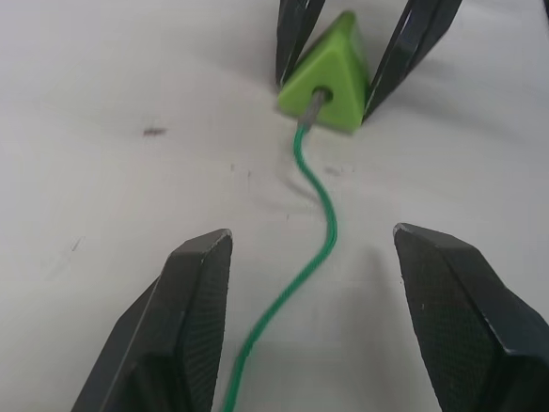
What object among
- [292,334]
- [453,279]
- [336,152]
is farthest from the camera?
[336,152]

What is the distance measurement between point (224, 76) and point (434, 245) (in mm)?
104

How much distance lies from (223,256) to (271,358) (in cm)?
3.2

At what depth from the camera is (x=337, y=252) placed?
0.111 m

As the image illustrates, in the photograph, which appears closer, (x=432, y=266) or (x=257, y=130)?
(x=432, y=266)

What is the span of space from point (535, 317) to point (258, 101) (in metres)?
0.110

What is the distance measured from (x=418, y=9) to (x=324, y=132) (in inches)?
1.96

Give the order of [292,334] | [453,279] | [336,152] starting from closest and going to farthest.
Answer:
1. [453,279]
2. [292,334]
3. [336,152]

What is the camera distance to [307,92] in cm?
13.0

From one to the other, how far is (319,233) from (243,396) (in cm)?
5.0

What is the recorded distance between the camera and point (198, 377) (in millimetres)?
66

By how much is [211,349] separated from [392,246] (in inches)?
2.54

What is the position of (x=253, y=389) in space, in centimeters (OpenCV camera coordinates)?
(-0.5, 4.5, 9.0)

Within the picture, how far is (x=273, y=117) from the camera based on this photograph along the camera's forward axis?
0.448 ft

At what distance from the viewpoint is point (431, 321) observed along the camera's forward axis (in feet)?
0.250

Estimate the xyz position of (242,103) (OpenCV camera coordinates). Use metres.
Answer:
(-0.012, -0.038, 0.138)

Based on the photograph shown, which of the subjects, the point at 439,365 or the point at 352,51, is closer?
the point at 439,365

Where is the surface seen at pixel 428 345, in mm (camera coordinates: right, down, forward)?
(33, 30, 78)

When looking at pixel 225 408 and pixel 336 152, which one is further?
pixel 336 152

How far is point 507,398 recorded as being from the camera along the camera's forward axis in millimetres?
58

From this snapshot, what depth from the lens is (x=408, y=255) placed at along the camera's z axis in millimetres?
89

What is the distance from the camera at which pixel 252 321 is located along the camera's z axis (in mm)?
96

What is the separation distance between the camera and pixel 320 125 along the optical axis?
14.0cm
